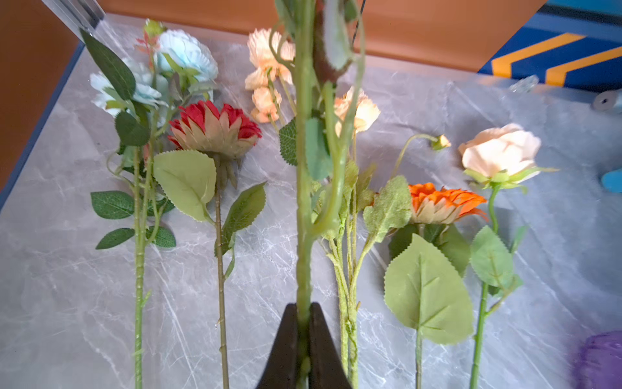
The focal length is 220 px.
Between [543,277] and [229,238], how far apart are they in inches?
13.80

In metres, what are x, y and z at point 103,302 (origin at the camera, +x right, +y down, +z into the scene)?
(-0.204, 0.106, 0.220)

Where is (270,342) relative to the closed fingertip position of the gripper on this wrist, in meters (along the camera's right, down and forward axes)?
(-0.034, 0.091, 0.122)

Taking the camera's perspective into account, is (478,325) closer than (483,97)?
Yes

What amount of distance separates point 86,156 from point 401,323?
1.317ft

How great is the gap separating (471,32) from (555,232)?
0.260 meters

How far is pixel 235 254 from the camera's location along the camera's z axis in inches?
9.38

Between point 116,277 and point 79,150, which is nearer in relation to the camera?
point 116,277

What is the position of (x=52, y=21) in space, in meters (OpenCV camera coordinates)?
(-0.353, -0.223, 0.303)

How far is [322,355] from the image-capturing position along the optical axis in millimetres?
67

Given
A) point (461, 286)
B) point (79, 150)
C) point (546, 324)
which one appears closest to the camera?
point (461, 286)

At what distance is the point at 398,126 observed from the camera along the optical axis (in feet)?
0.948

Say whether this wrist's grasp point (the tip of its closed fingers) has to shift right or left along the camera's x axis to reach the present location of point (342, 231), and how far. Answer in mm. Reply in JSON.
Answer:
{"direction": "right", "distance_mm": 41}

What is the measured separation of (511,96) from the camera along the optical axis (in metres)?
0.312

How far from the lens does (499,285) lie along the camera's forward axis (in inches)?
8.44

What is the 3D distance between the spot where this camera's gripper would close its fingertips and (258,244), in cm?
15.6

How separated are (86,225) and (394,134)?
377mm

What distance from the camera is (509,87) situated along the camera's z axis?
322mm

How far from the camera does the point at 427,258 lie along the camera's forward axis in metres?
0.185

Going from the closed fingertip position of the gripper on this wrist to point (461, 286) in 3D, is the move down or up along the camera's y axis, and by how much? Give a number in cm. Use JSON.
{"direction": "down", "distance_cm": 2.3}

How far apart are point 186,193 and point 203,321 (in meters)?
0.122

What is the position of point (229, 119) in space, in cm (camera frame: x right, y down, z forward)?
(-7.6, -6.8, 22.1)

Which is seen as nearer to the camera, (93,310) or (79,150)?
(93,310)

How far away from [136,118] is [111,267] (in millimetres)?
149

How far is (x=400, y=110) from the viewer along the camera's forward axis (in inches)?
11.65

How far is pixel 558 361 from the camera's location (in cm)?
22.3

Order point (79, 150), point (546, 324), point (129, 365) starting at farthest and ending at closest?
point (79, 150), point (546, 324), point (129, 365)
